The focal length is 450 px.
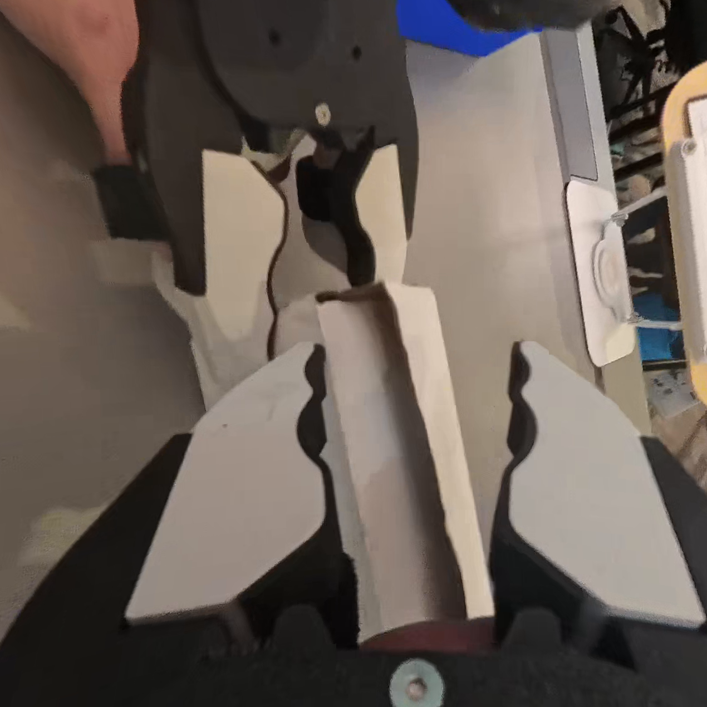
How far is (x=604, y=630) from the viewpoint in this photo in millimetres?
55

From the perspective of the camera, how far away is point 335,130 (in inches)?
6.28

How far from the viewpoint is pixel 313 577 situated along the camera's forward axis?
0.071m

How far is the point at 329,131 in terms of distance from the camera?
0.532 ft

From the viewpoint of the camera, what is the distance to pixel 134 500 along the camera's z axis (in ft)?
0.267

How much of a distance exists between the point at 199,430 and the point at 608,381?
574mm

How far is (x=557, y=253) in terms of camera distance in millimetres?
479

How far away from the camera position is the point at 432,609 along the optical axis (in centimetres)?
15.5

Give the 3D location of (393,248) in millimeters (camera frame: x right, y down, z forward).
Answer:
(20, -44, 196)

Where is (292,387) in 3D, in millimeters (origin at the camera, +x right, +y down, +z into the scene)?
(-12, 9, 106)

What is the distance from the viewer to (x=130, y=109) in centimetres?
12.8

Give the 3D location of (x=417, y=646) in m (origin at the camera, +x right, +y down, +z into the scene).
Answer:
(0.015, 0.065, 0.094)

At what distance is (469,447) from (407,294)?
22.9cm

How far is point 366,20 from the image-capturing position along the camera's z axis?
149 millimetres
